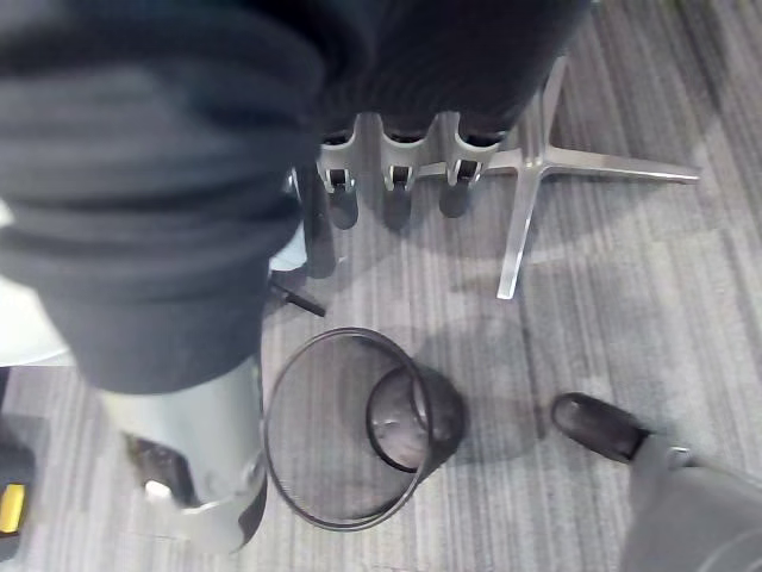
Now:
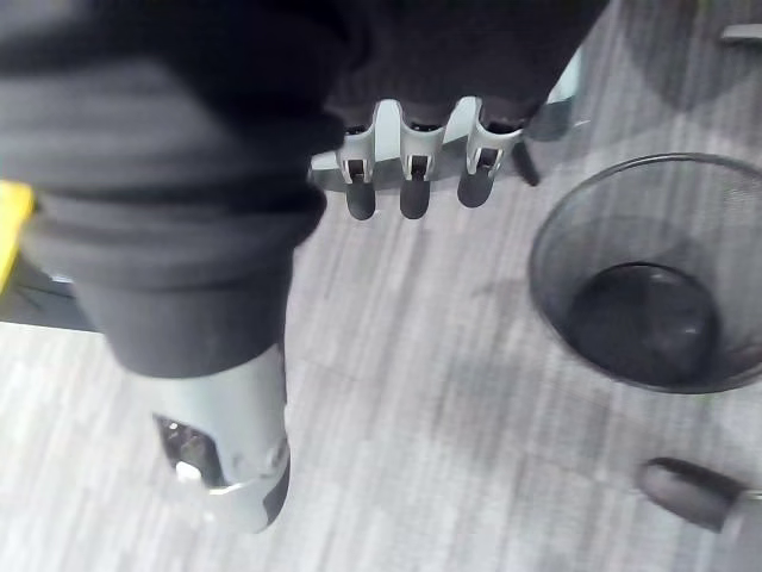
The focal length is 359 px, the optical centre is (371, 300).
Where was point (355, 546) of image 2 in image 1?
out of view
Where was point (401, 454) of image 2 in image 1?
out of view
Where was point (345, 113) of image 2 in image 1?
on the gripper
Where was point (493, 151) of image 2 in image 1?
on the gripper
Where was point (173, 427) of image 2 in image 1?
on the gripper
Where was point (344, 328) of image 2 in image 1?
hidden
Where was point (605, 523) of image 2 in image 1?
out of view
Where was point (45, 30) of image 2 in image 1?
on the gripper
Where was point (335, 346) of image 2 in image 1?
hidden
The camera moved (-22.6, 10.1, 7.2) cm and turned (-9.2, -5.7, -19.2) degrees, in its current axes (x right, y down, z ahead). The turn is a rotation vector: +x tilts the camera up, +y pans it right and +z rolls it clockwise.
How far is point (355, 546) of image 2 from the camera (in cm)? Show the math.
In image 1: out of view, so can't triangulate
Depth by eye ≈ 63.2 cm
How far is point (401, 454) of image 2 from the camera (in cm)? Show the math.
In image 1: out of view, so can't triangulate
Depth by eye ≈ 63.9 cm
